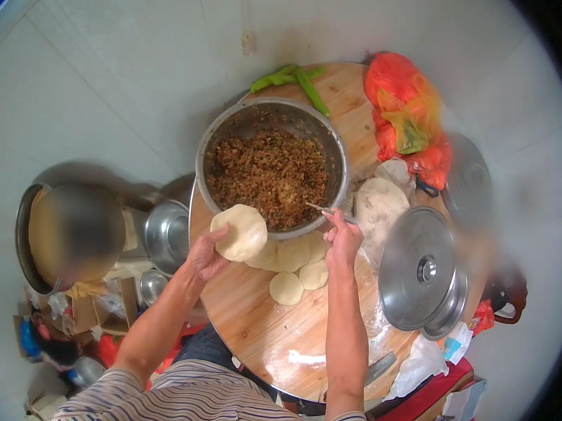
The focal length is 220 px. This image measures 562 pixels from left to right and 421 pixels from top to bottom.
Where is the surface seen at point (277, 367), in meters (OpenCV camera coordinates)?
(0.003, 0.474, 0.531)

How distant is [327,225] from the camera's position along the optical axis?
2.014 feet

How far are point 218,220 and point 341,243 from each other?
253 millimetres

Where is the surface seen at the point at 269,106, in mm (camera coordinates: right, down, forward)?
(-28, -294, 560)

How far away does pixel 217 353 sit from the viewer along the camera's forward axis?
54.8 cm

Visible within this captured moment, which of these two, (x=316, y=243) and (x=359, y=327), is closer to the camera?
(x=359, y=327)

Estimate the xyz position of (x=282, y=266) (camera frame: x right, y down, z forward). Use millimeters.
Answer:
(4, 149, 565)

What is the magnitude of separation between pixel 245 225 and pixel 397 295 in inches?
17.98

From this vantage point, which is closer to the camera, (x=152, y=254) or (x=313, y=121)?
(x=313, y=121)

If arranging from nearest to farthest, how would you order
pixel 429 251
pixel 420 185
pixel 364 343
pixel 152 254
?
pixel 364 343, pixel 429 251, pixel 420 185, pixel 152 254

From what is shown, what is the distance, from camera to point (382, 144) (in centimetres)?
64.8

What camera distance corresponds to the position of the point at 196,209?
58.6 centimetres

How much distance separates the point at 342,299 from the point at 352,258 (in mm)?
82

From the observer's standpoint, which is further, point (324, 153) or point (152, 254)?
point (152, 254)

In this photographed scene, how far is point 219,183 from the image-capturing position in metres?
0.55

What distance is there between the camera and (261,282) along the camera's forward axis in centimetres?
56.7

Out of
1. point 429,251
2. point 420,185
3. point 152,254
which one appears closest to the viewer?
point 429,251

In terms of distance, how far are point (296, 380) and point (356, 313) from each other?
1.249 ft

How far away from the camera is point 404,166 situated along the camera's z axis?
0.67 metres

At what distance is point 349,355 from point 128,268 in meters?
1.29

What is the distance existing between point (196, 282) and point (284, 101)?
514mm

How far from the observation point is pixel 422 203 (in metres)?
0.67

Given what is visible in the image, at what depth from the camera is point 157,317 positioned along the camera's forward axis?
0.31 meters
